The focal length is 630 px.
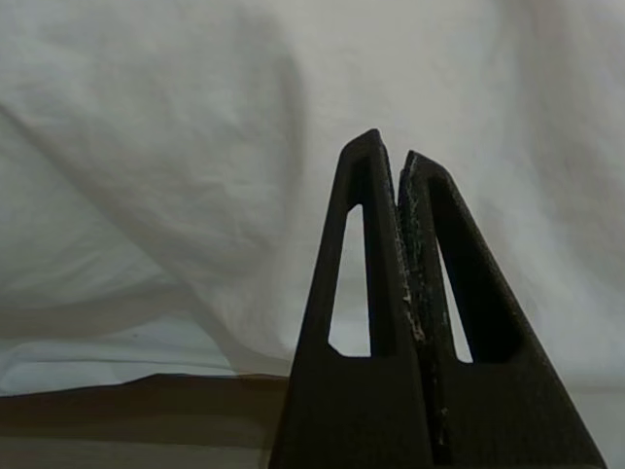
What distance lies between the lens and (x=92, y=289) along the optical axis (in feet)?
1.27

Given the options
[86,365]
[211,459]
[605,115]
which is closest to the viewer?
[605,115]

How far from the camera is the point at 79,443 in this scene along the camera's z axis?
2.530ft

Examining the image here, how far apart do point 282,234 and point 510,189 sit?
0.11 meters

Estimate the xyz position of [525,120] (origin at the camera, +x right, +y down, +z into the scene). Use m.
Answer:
(0.099, -0.053, 0.282)

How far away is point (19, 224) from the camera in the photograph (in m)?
0.34

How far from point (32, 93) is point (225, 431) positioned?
1.719ft

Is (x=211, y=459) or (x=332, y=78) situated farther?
(x=211, y=459)

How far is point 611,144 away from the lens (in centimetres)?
25.4

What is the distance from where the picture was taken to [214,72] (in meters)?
0.28

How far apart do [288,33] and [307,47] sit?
10mm

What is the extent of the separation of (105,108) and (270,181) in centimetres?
8.2

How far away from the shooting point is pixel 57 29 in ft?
0.94

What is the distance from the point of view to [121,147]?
29.5 cm

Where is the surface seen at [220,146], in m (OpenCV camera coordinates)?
(-0.041, -0.040, 0.288)

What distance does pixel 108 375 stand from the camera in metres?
0.47

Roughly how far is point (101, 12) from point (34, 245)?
135 millimetres

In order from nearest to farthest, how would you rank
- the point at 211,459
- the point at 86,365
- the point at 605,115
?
1. the point at 605,115
2. the point at 86,365
3. the point at 211,459

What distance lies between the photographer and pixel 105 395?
745mm

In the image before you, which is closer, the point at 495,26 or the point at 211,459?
the point at 495,26

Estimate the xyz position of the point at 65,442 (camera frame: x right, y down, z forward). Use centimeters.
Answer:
(-28.8, 24.3, 77.2)

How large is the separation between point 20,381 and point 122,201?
0.776 ft
